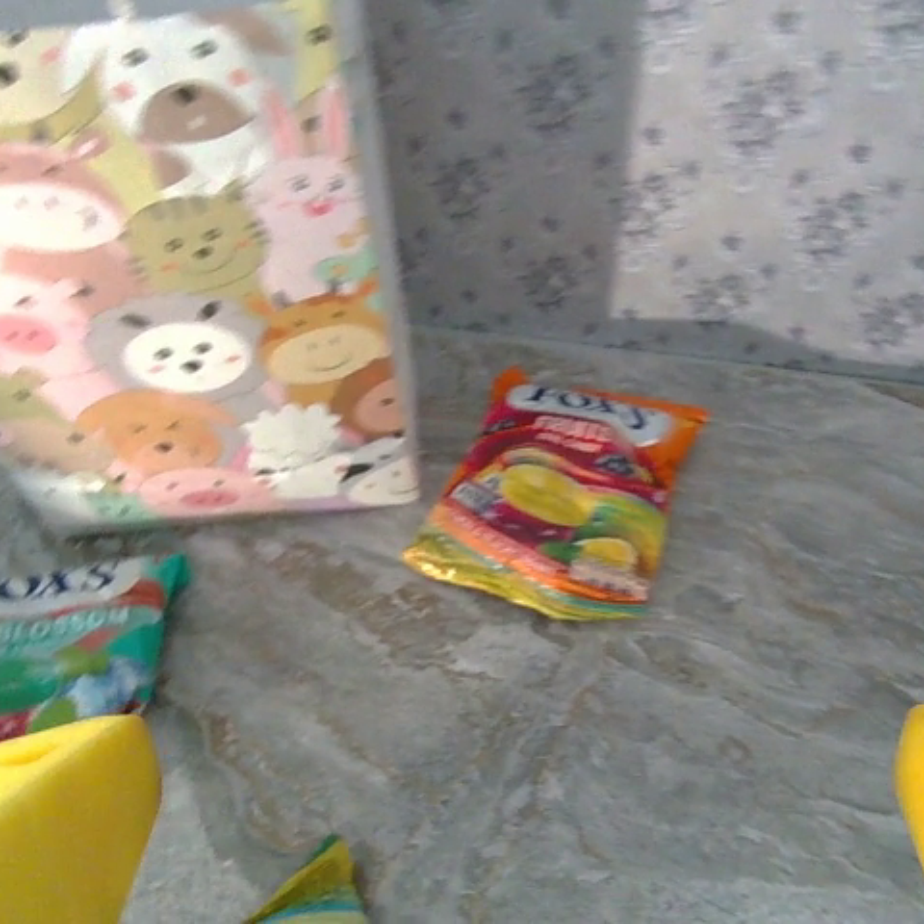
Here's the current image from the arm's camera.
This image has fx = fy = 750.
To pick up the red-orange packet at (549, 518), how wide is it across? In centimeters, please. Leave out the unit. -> 11.8
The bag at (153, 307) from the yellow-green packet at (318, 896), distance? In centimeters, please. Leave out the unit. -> 24.2
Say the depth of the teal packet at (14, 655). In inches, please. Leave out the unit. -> 13.6
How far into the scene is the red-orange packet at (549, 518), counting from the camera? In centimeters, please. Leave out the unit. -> 39.7
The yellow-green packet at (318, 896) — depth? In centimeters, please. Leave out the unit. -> 29.1
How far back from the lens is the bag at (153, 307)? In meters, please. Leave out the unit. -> 0.302
